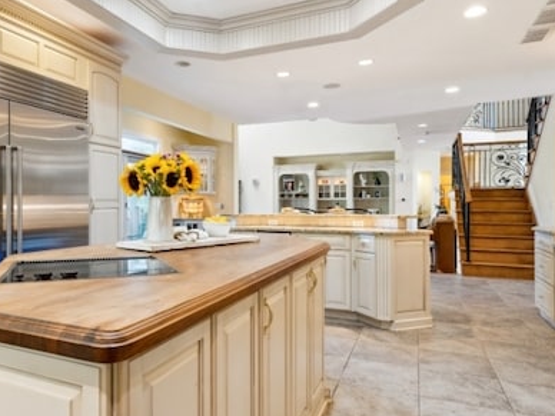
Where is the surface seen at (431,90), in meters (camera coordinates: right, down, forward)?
(1.75, -1.37, 5.39)

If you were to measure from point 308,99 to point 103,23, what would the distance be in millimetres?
3075

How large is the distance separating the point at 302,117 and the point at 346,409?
4986 mm

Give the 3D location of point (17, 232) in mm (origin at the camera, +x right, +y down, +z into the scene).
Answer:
(-1774, 166, 2735)

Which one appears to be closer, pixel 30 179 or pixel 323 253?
pixel 323 253

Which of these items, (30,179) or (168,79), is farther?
(168,79)

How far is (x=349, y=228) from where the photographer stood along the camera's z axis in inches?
187

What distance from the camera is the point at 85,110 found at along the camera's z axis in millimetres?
3343

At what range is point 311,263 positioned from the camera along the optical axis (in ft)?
6.95

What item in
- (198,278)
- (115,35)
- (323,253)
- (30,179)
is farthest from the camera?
(115,35)

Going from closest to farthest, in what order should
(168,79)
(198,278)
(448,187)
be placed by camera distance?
(198,278), (168,79), (448,187)

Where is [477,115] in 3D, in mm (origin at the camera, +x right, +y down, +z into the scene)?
(4608, -2194, 11054)

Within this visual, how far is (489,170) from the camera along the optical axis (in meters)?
10.1

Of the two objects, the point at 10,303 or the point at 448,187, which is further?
the point at 448,187

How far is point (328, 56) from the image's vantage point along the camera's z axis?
13.2ft

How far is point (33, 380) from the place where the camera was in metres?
0.81

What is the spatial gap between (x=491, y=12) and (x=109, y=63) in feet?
9.76

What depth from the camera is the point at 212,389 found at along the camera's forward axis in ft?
3.62

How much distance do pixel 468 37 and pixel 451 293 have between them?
3389mm

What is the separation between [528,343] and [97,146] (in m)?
3.93

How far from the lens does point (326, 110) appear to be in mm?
6344

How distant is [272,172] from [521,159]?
531 cm

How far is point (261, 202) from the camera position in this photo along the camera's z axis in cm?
1122
